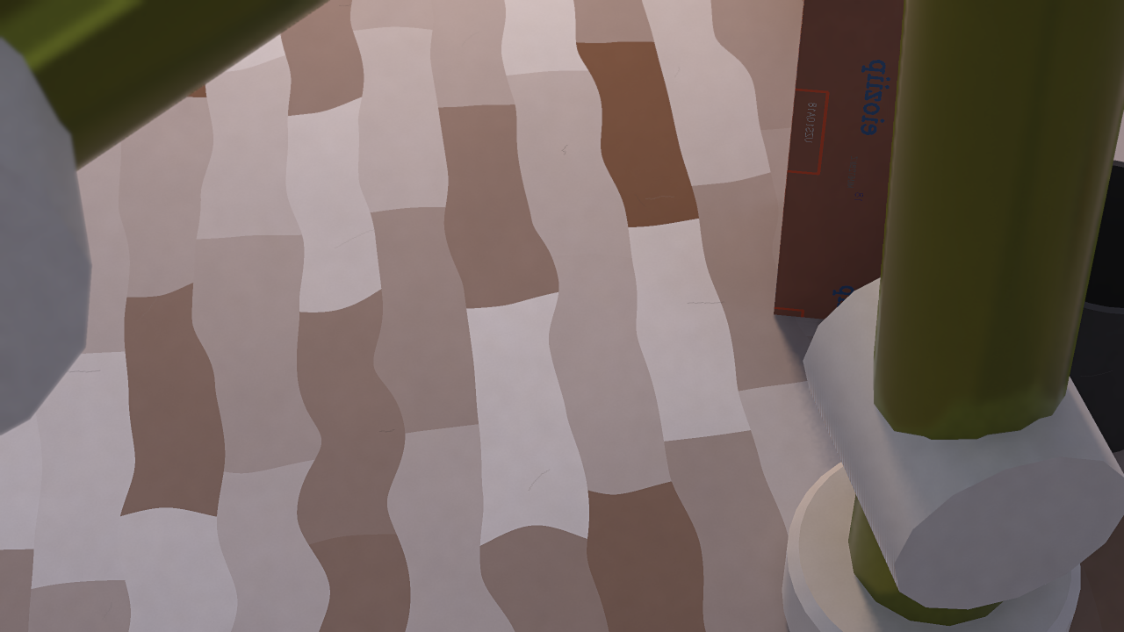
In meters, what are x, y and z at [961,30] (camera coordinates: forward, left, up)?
(0.533, -0.103, 0.073)

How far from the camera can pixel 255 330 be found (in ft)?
2.89

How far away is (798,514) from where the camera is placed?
77.4 cm

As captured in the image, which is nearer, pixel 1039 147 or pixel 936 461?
pixel 1039 147

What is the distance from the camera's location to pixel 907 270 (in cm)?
61.6

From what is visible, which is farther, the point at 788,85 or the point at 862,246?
the point at 788,85

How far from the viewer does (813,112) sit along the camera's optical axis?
2.589 feet

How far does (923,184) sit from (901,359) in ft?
0.26

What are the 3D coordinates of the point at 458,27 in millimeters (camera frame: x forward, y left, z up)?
(1003, 50, 139)

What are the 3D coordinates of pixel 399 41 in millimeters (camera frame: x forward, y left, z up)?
(997, 78, 132)

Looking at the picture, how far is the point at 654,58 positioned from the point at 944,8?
1.508 ft

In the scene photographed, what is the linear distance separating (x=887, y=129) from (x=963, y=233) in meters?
0.21

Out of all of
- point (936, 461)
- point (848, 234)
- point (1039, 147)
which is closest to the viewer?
point (1039, 147)

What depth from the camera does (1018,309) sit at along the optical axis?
608mm

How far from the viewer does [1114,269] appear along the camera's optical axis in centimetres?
85.5

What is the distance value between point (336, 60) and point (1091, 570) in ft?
1.40

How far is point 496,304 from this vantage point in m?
0.89

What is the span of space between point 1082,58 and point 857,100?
251mm

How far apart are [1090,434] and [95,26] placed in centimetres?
43.1

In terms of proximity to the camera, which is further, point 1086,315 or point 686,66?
point 686,66

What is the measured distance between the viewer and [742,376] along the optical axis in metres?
0.86

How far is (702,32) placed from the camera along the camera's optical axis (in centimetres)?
99.8

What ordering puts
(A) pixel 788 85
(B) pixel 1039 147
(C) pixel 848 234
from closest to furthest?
(B) pixel 1039 147 → (C) pixel 848 234 → (A) pixel 788 85
